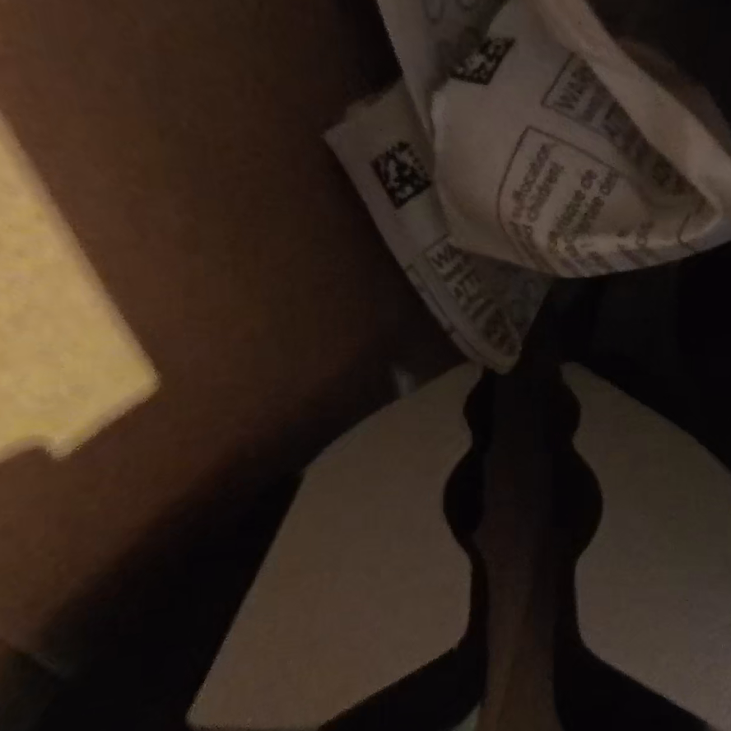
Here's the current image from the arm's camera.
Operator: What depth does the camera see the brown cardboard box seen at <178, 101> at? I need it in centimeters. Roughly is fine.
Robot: Around 9 cm
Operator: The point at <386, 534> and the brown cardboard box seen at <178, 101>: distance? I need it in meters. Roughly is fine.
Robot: Around 0.06 m
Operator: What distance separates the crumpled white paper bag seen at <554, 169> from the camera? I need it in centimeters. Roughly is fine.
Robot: Around 10 cm
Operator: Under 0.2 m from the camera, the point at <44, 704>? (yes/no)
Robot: Yes
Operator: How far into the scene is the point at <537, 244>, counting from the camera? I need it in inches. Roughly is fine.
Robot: Around 4 in
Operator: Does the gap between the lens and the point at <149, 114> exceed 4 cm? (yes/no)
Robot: Yes
